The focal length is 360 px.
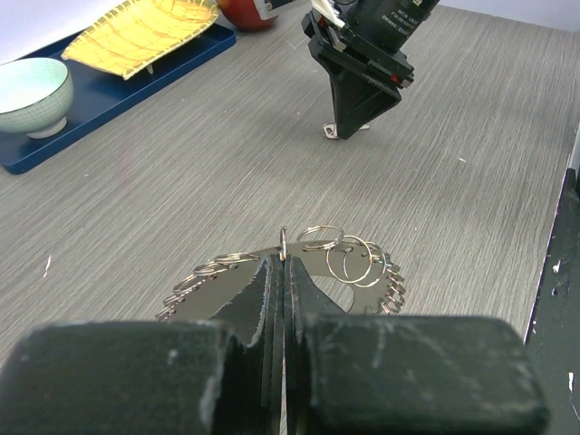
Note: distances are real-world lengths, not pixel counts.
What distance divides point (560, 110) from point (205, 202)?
0.428 metres

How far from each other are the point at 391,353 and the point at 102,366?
0.026 meters

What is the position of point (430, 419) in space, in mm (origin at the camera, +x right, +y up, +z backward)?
(12, -17, -29)

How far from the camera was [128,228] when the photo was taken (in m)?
0.338

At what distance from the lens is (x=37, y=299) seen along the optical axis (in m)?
0.298

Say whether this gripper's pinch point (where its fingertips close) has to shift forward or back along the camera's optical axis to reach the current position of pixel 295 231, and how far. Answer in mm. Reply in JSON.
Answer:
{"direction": "forward", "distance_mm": 180}

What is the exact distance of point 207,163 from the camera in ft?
1.271

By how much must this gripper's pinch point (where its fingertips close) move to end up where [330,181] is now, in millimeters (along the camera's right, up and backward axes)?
(44, 57, -215)

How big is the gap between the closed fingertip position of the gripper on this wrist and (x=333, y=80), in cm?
22.2

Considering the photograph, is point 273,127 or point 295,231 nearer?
point 295,231

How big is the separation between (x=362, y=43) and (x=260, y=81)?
224 mm

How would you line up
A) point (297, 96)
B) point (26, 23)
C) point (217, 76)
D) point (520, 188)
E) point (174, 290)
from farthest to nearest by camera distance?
point (26, 23), point (217, 76), point (297, 96), point (520, 188), point (174, 290)

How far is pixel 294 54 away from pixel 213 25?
14.4 cm

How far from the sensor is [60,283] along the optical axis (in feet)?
1.005

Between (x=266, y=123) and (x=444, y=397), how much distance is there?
416 mm

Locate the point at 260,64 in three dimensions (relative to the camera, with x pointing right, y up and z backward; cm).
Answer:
(-4.3, 21.8, -50.0)

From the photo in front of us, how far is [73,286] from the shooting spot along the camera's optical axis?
30.4cm

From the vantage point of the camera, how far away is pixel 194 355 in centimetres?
3.2

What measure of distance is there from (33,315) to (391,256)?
11.99 inches

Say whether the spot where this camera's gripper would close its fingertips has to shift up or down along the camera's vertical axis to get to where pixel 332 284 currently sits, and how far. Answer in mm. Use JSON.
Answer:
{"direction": "down", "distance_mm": 36}

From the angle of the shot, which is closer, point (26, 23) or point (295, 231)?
point (295, 231)

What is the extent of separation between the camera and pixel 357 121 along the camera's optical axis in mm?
364

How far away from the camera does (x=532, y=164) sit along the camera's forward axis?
0.369 m

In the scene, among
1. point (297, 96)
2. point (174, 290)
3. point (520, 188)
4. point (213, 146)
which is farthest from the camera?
point (297, 96)

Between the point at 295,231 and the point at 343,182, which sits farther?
the point at 343,182

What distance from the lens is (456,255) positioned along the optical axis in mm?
308

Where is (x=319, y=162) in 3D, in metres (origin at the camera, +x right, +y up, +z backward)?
(0.031, 0.061, -0.381)
